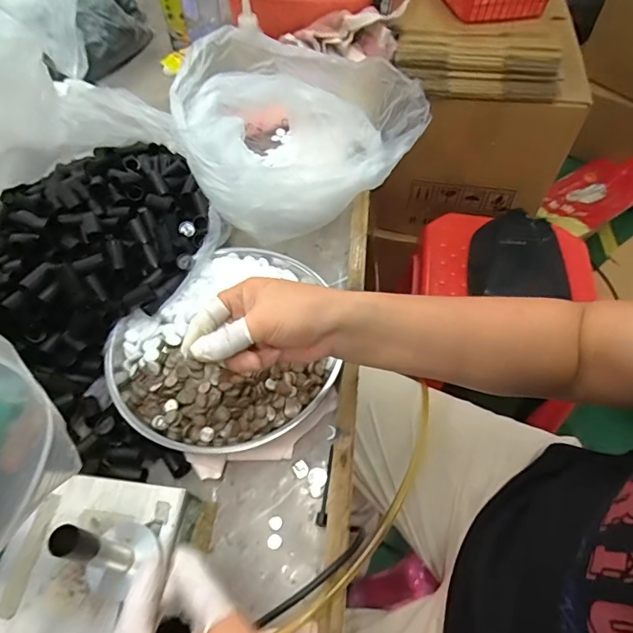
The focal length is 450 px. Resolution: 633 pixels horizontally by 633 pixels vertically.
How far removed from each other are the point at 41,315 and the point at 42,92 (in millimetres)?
194

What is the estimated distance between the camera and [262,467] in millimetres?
413

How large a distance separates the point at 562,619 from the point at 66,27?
36.11 inches

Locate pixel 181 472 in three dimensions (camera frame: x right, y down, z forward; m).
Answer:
(-0.120, 0.139, 0.400)

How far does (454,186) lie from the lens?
879 millimetres

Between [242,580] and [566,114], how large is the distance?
79.6cm

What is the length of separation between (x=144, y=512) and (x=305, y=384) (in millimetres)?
171

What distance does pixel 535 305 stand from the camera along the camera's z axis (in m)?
0.367

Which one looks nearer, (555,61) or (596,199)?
(555,61)

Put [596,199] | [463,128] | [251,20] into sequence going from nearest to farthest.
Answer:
[251,20], [463,128], [596,199]

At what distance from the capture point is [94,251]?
0.463 m

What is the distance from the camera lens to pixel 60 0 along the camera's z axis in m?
0.689

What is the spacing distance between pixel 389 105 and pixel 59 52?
0.524 m

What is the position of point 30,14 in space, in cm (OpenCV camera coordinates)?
(-43.1, -45.4, 67.9)

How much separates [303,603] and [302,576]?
3.6 centimetres

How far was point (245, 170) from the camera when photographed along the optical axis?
47.7cm

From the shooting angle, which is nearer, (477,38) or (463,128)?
(477,38)

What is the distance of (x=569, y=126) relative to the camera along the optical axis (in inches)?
29.33

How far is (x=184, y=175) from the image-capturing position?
0.528m

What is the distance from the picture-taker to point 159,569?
0.254 meters

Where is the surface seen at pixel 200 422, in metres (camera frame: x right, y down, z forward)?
(-0.104, 0.094, 0.403)

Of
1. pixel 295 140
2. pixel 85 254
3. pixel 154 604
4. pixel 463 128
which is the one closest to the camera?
pixel 154 604

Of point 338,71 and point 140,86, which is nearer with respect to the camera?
point 338,71
